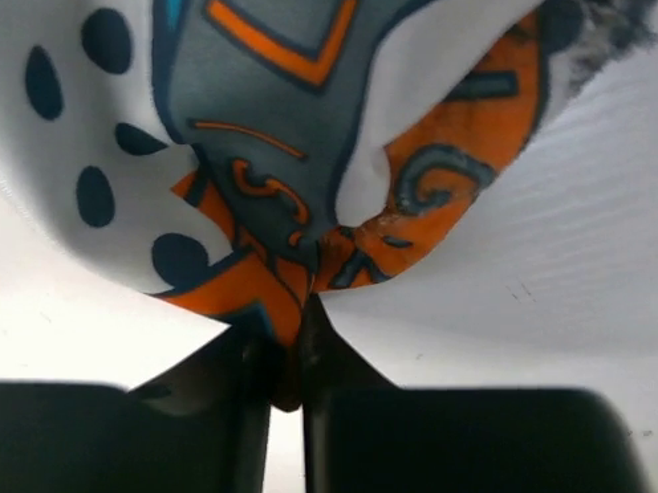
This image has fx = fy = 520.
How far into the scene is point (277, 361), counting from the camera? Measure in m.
0.116 m

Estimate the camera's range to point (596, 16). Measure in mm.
84 mm

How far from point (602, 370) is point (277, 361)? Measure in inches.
3.5 in

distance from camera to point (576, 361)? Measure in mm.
144 mm

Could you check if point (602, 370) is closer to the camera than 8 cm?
no

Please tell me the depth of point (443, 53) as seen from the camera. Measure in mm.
79 mm

